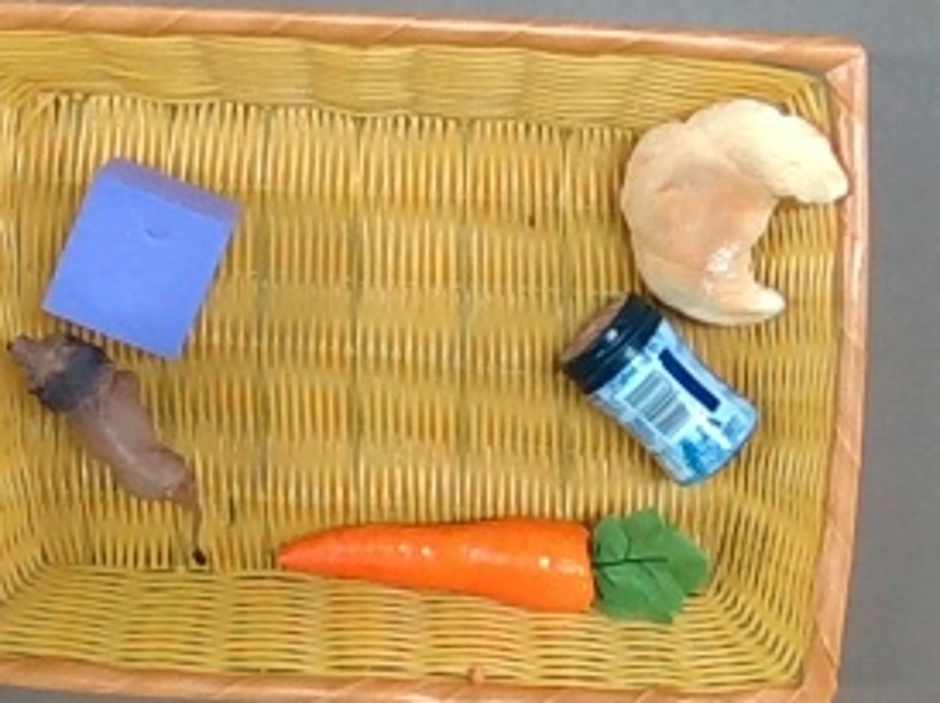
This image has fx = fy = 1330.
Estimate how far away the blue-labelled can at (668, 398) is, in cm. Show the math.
Real span ≈ 8.4 cm
Edges: (590, 321), (729, 459)
Span in pixels = √((729 - 590)² + (459 - 321)²) = 196 px
Depth = focal length · real span / span in pixels = 1330 · 8.4 / 196 = 57.0 cm
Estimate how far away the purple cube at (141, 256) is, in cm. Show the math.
Real span ≈ 7.0 cm
Edges: (109, 337), (173, 178)
Span in pixels = √((173 - 109)² + (337 - 178)²) = 171 px
Depth = focal length · real span / span in pixels = 1330 · 7.0 / 171 = 54.4 cm
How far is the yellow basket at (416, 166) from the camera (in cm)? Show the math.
Real span ≈ 28.1 cm
Edges: (355, 701), (385, 19)
Span in pixels = √((385 - 355)² + (701 - 19)²) = 683 px
Depth = focal length · real span / span in pixels = 1330 · 28.1 / 683 = 54.7 cm
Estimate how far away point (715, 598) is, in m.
0.60
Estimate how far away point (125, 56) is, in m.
0.54
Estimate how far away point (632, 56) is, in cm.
52.8
